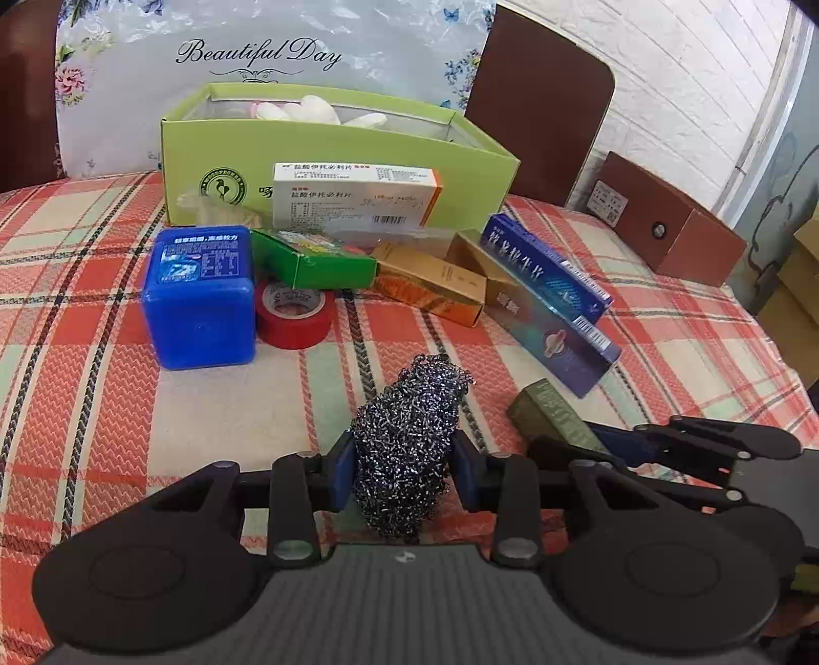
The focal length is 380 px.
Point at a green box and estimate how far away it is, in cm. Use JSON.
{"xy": [211, 153], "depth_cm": 21.3}
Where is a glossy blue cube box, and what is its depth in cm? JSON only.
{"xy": [197, 294], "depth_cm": 14.6}
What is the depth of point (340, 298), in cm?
23.8
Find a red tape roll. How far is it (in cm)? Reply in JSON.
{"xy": [280, 329], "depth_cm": 19.3}
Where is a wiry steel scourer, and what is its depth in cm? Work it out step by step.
Pixel: (402, 430)
Endpoints: (350, 428), (446, 454)
Apparent span = sqrt((446 - 350)^2 + (454 - 428)^2) = 99 px
True span: about 3.7 cm
Distance from the camera = focal length * true span / apparent span = 380 * 3.7 / 99 = 14.2 cm
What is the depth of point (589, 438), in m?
0.179
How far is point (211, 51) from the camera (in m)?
0.255
